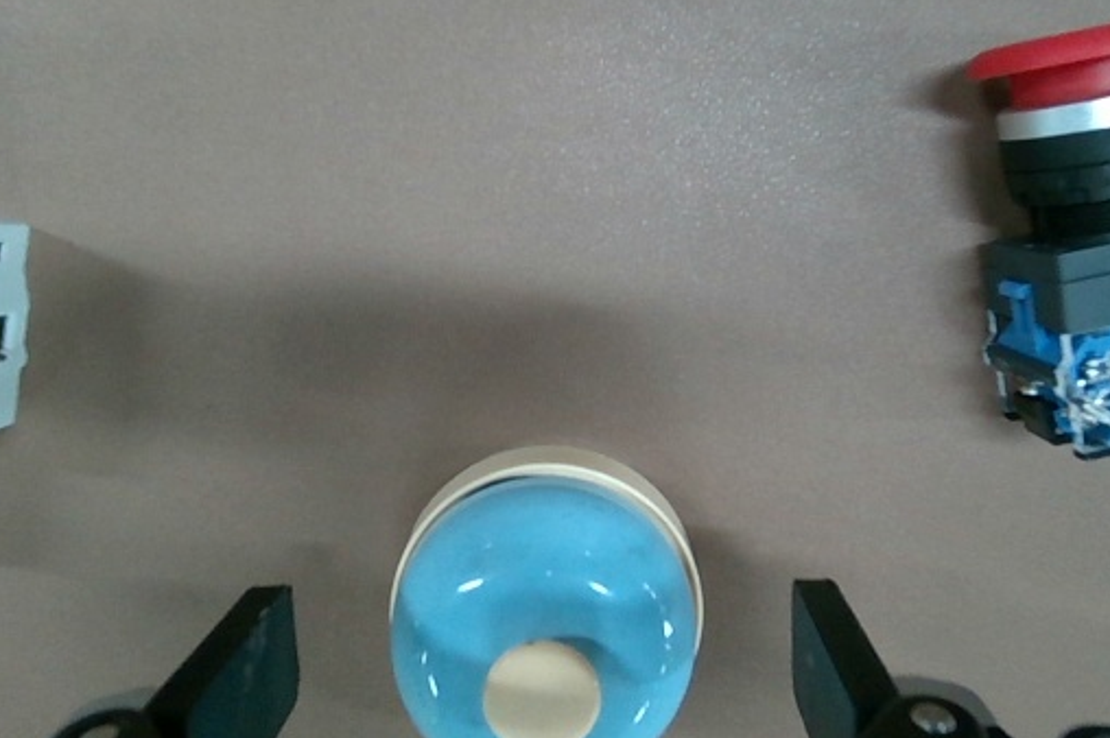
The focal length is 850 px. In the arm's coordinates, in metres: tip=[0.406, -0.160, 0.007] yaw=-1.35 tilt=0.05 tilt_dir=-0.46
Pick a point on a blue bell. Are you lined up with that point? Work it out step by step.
Blue bell: pixel (547, 649)
Going straight down, the gripper lands at: (543, 599)
Offset right in the image ≈ 0.001 m
Offset up in the image ≈ 0.001 m
Image right, in the arm's axes = (cos(yaw), sin(yaw)) = (cos(-1.35), sin(-1.35)) = (0.219, -0.976)
Image up, in the arm's axes = (-sin(yaw), cos(yaw)) = (0.976, 0.219)
Move = offset right * image right + offset up * image up = 0.001 * (0.219, -0.976) + 0.001 * (0.976, 0.219) = (0.001, -0.001) m
New position = tip + move = (0.406, -0.160) + (0.001, -0.001) = (0.407, -0.161) m
Distance to move = sqrt(0.001^2 + (-0.001)^2) = 0.001 m
Lined up (within 0.02 m)? 0.001 < 0.02, so yes
